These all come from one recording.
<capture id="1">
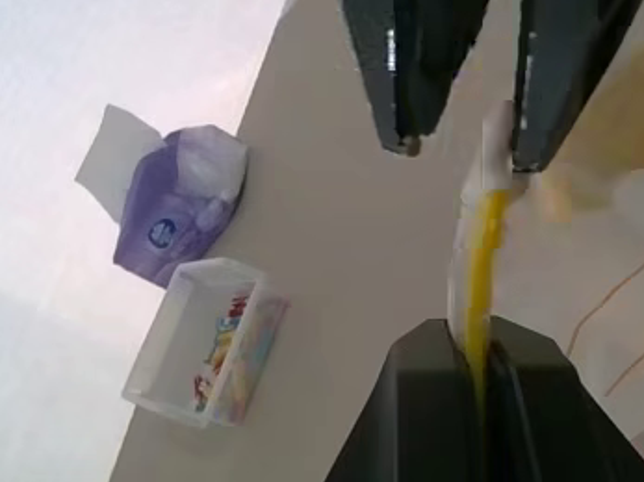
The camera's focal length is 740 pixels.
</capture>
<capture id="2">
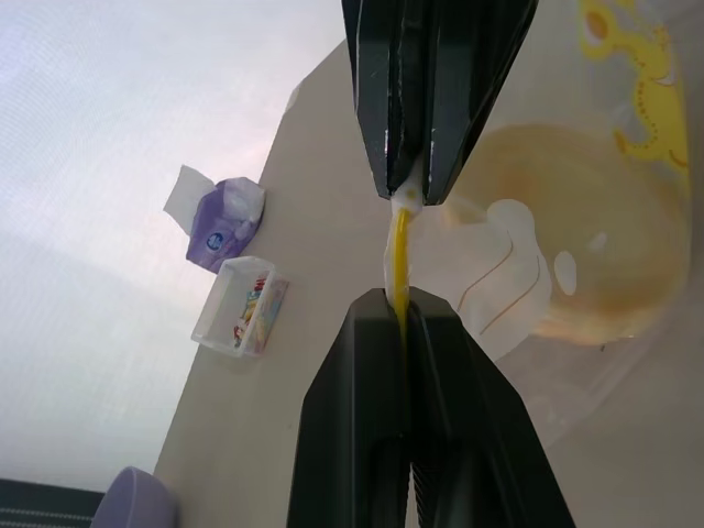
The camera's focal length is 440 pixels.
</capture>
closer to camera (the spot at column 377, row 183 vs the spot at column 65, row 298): spot at column 377, row 183
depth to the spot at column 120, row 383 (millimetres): 817
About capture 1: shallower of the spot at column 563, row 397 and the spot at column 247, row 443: spot at column 563, row 397
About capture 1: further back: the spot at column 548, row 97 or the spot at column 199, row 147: spot at column 199, row 147
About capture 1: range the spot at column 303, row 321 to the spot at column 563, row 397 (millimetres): 407
